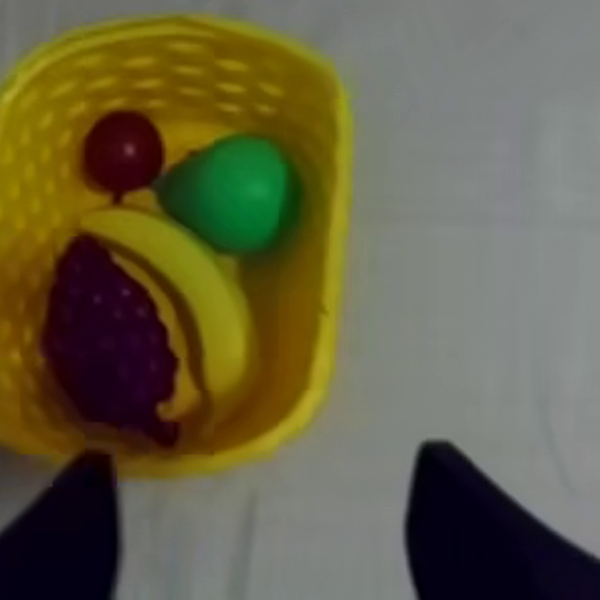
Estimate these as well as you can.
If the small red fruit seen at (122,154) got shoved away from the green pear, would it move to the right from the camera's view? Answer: no
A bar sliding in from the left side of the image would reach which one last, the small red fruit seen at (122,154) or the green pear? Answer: the green pear
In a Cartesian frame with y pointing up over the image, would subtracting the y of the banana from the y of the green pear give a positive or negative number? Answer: positive
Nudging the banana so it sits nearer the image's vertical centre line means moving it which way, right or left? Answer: right
